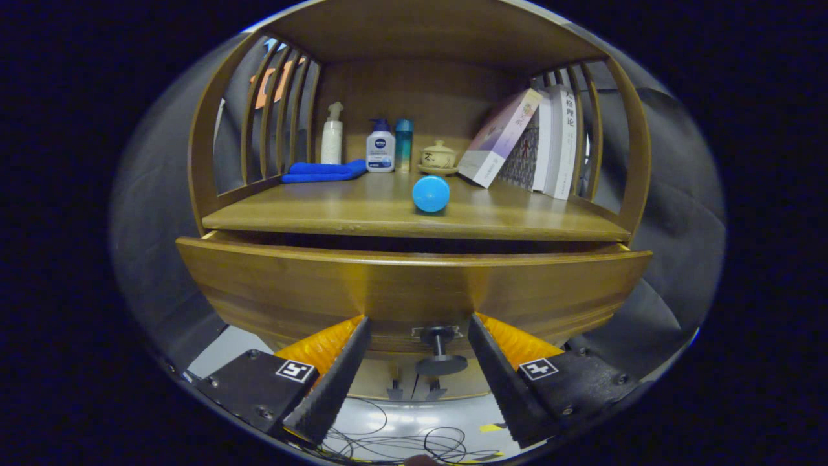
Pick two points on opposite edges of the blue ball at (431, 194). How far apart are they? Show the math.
Physical span: about 3.0 cm
Edges: (412, 194), (449, 194)
Span in the image = 449 - 412 = 37 px
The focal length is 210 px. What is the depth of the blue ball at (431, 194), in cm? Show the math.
Distance from the camera = focal length * physical span / span in the image = 210 * 3.0 / 37 = 17.0 cm
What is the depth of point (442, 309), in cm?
13.4
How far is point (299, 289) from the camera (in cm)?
12.4
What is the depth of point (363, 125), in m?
0.40
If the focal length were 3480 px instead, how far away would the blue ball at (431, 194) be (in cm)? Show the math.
Distance from the camera = focal length * physical span / span in the image = 3480 * 3.0 / 37 = 282.2 cm
